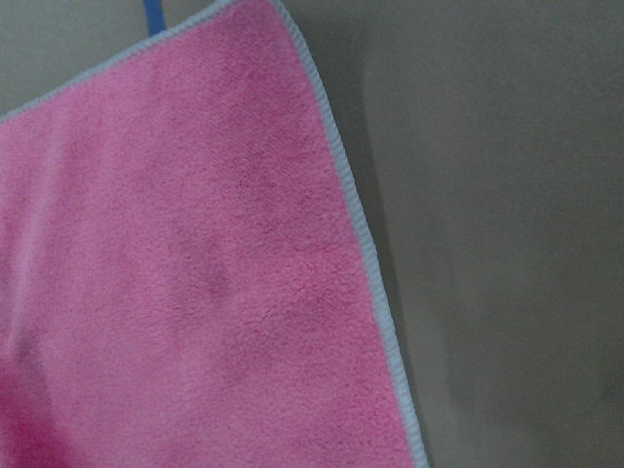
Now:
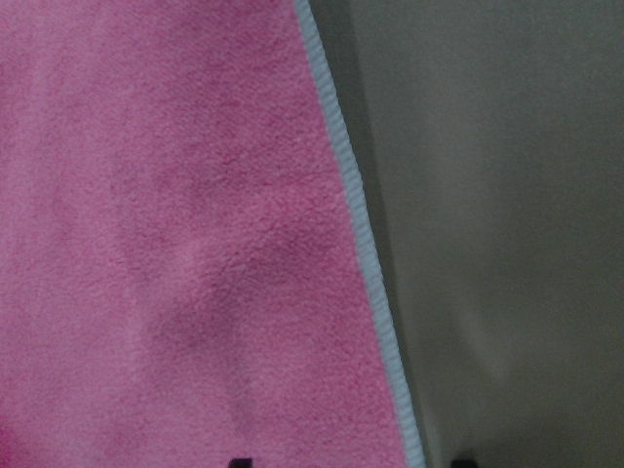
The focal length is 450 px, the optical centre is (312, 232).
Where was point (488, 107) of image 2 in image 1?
[478, 196]
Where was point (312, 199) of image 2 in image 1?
[336, 264]
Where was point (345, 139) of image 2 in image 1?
[362, 219]
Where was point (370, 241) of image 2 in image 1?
[384, 300]
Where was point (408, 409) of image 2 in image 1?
[417, 436]
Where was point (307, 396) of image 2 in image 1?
[333, 423]
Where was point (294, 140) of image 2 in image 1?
[321, 216]
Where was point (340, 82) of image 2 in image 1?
[358, 170]
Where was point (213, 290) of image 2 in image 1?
[255, 334]
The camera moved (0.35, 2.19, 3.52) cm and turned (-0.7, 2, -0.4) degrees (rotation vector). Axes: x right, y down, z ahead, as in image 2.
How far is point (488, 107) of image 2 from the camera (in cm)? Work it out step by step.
Match in image 1: (478, 196)
Lens distortion: small
With the camera's turn undone = (478, 196) rotated by (0.7, -2, 0.4) degrees = (461, 192)
Parallax in y = 192 − 107 = 85 px
Pixels from centre = 192 − 232 = -40 px
Depth = (focal length × move down − pixels from centre × move ahead) ÷ parallax = (450 × 2.19 − (-40) × 3.52) ÷ 85 = (985.5 − (-140.8)) ÷ 85 = 1126.3 ÷ 85 = 13.3 cm
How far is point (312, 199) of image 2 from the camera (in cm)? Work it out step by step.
Match in image 1: (336, 264)
Lens distortion: small
With the camera's turn undone = (336, 264) rotated by (0.7, -2, 0.4) degrees = (320, 259)
Parallax in y = 259 − 199 = 60 px
Pixels from centre = 259 − 232 = 27 px
Depth = (focal length × move down − pixels from centre × move ahead) ÷ parallax = (450 × 2.19 − 27 × 3.52) ÷ 60 = (985.5 − 95.04) ÷ 60 = 890.46 ÷ 60 = 14.8 cm
